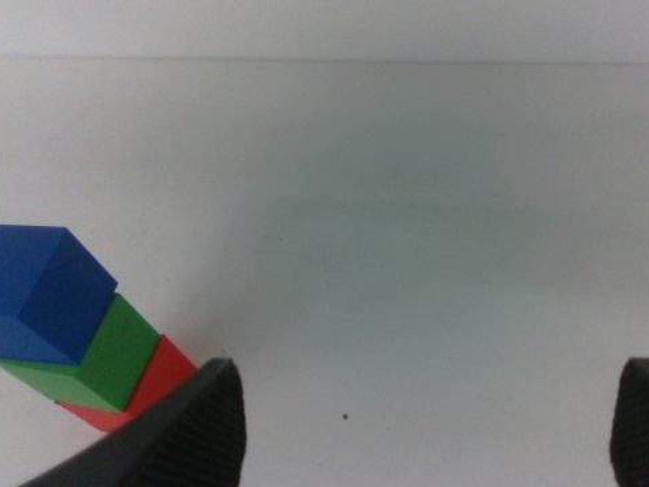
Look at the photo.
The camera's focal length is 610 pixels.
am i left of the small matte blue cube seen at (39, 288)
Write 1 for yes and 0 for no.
0

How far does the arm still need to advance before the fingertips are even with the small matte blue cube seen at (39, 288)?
0.155 metres

